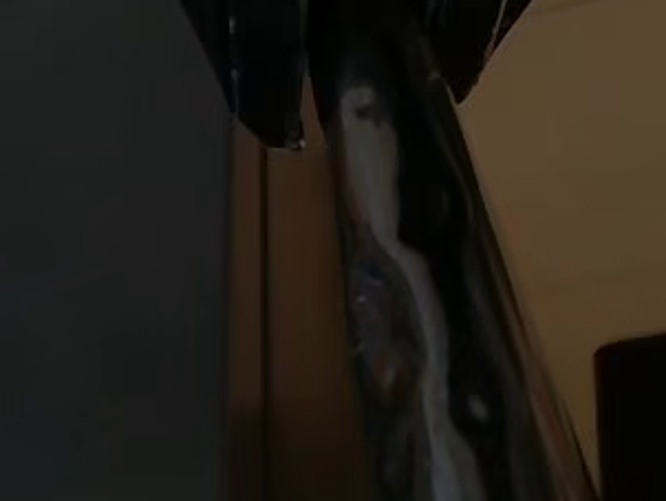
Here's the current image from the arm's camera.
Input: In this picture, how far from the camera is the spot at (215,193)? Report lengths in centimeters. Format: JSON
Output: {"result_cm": 36.9}
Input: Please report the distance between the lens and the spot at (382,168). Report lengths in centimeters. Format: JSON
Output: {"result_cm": 7.2}
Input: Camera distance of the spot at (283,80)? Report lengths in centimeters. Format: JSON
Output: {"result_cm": 8.5}
